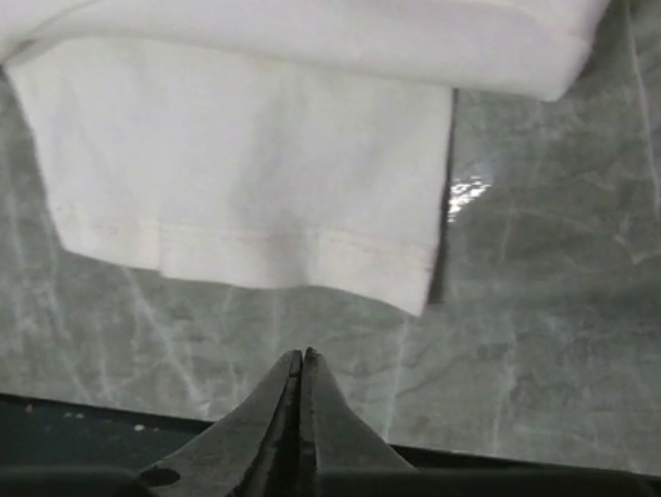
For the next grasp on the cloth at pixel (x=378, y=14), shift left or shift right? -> right
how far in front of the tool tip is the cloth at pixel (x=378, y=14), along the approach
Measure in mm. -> 62 millimeters
